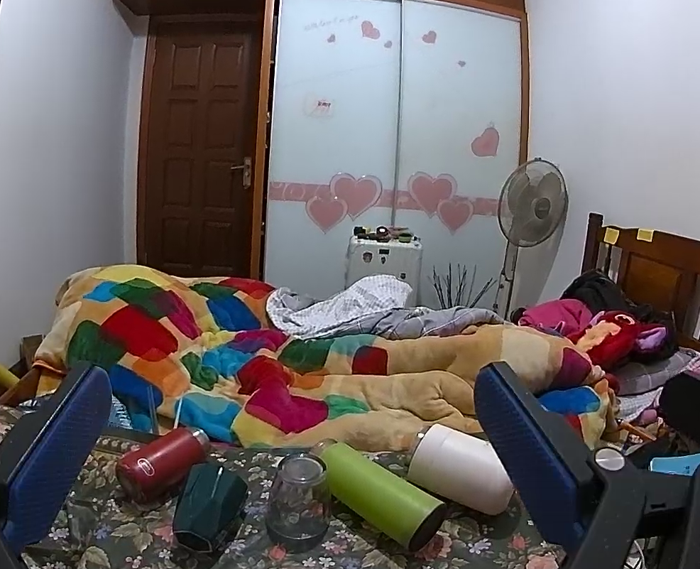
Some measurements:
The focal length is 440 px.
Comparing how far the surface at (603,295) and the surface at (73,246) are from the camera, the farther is the surface at (73,246).
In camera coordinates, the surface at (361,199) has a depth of 2.4 m.
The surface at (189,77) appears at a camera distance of 2.6 m.
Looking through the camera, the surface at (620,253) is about 1.5 m away.
